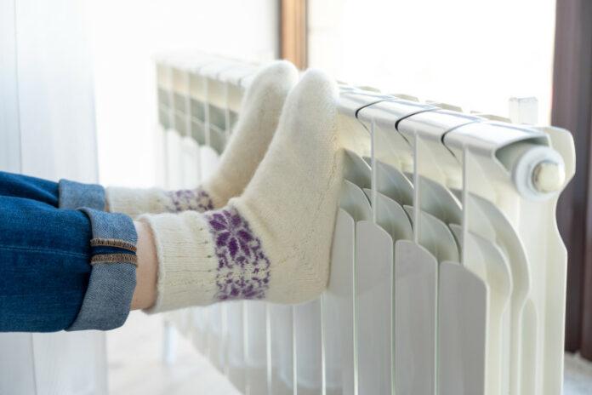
how long the ribbed knit cuff near (183, 260) is in meters?
0.10
Judging from the image, how far is the ribbed knit cuff near (183, 260) from the rolled-up jean cuff near (109, 271) in meters?
0.09
